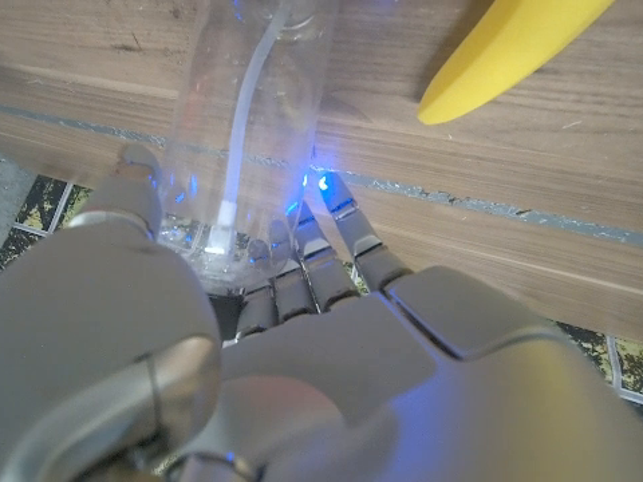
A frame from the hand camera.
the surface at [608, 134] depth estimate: 20.3 cm.
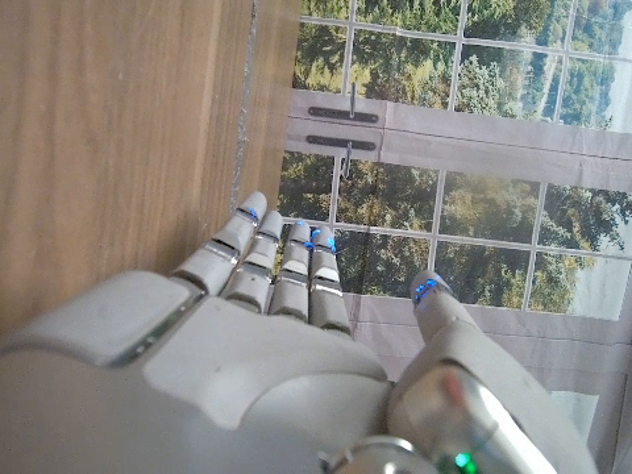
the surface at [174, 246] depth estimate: 18.0 cm.
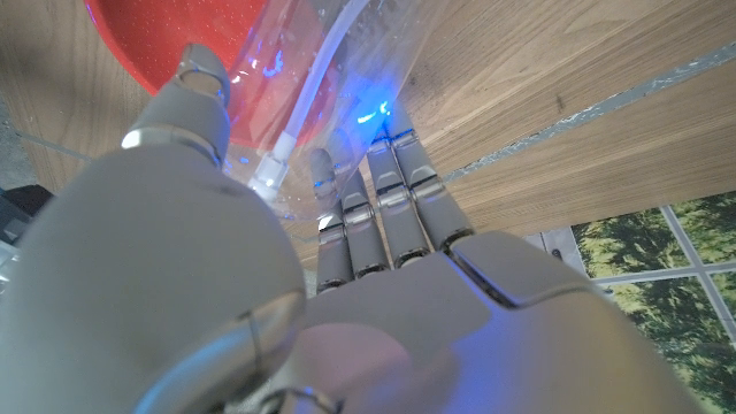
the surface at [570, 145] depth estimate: 29.5 cm.
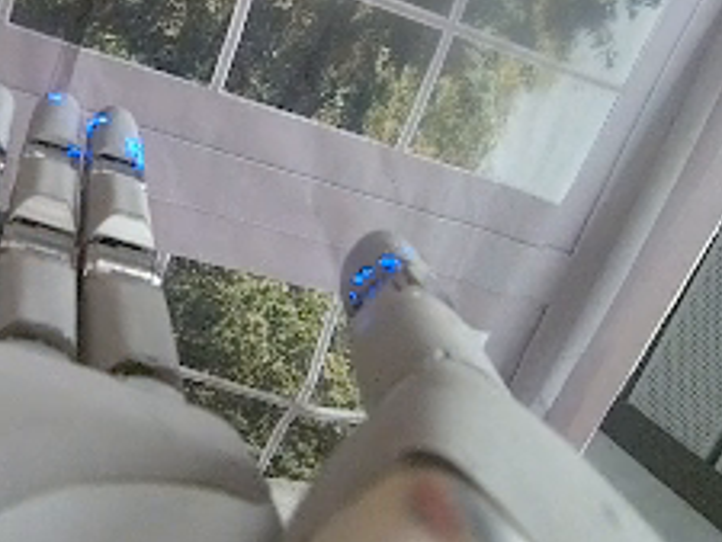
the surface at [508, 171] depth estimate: 78.6 cm.
